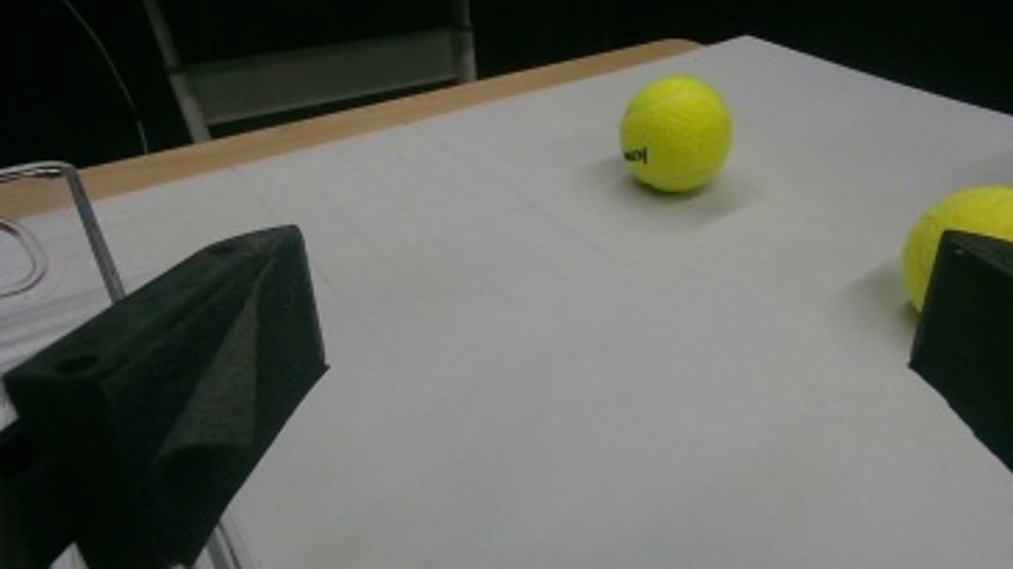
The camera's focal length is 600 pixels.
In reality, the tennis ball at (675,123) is 6cm wide.
